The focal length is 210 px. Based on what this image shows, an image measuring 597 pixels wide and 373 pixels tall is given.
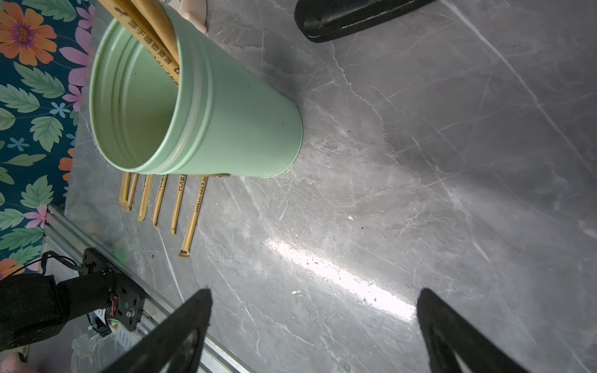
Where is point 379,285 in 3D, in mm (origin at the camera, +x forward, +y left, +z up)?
(222, -76, -103)

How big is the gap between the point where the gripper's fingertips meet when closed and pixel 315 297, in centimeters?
17.3

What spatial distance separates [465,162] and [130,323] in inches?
22.10

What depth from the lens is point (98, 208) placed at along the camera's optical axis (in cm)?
44.4

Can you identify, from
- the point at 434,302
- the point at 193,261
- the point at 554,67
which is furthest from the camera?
the point at 193,261

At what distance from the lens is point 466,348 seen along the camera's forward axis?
0.200ft

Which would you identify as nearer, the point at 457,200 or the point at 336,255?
the point at 457,200

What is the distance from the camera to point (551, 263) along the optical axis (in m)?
0.17

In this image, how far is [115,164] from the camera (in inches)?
5.65

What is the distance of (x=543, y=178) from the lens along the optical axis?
0.570ft

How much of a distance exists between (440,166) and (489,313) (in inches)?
5.07

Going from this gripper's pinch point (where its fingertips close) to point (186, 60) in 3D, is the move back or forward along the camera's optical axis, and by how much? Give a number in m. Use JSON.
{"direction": "forward", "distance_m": 0.023}

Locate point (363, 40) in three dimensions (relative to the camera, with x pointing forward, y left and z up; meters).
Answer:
(0.234, -0.061, 0.147)

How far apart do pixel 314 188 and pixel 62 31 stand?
0.69 metres

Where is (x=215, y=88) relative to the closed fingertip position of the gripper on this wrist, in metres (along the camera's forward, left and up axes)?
(0.039, 0.060, 0.106)

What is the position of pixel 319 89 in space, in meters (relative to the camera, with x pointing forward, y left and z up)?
(0.252, -0.014, 0.103)

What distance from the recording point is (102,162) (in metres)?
0.44

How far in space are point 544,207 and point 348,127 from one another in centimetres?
18.1

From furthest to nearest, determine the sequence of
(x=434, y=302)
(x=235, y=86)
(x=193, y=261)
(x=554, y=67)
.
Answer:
(x=193, y=261), (x=554, y=67), (x=235, y=86), (x=434, y=302)

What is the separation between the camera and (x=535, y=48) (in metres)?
0.18

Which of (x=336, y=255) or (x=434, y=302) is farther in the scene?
(x=336, y=255)

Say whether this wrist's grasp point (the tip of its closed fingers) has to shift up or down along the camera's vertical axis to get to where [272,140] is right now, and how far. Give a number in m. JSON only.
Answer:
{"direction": "up", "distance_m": 0.089}

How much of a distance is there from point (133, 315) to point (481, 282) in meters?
0.52

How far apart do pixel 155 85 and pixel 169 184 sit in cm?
21.8

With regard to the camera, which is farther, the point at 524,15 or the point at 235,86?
the point at 524,15

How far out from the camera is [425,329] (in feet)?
0.27

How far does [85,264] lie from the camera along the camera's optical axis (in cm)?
42.7
